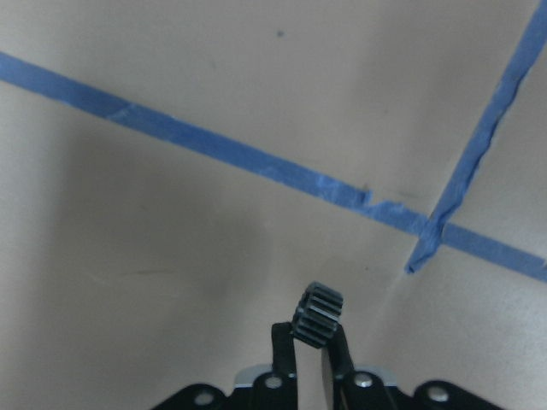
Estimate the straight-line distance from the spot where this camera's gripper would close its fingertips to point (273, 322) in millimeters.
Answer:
28

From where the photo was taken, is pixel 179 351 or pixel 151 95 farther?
pixel 179 351

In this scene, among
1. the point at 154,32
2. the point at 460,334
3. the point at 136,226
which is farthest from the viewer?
the point at 460,334

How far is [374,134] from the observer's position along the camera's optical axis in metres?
0.163

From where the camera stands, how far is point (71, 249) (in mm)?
172

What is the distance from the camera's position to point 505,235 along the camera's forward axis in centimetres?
17.7

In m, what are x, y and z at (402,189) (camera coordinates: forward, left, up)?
(0.170, -0.054, 0.007)

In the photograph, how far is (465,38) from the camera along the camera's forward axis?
154mm

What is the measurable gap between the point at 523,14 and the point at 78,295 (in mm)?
218

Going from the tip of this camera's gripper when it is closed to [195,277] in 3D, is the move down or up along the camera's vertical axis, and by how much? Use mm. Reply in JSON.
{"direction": "up", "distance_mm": 26}

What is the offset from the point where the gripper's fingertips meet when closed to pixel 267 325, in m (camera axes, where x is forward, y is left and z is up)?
(0.025, 0.016, 0.002)

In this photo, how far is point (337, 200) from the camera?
17.0 centimetres

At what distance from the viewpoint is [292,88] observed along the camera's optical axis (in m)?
0.157

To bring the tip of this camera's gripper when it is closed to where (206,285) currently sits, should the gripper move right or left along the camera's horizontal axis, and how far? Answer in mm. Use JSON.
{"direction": "left", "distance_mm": 44}

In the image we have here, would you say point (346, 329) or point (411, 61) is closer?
point (411, 61)

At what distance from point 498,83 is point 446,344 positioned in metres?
0.121

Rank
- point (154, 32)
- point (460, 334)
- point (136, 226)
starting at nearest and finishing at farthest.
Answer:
point (154, 32) → point (136, 226) → point (460, 334)

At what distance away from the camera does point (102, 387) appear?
19.1 centimetres

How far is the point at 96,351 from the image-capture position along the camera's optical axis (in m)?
0.186

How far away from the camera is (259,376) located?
0.384 ft

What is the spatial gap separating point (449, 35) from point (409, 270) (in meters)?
0.099

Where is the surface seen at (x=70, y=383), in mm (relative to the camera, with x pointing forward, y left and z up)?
(190, 98, -85)

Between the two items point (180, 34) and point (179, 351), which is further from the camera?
point (179, 351)

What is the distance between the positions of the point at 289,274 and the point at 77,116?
0.360 feet

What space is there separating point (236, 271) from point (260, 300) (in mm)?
18

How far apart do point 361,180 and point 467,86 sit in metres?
0.056

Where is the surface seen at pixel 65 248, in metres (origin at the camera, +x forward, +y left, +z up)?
(0.172, 0.091, -0.018)
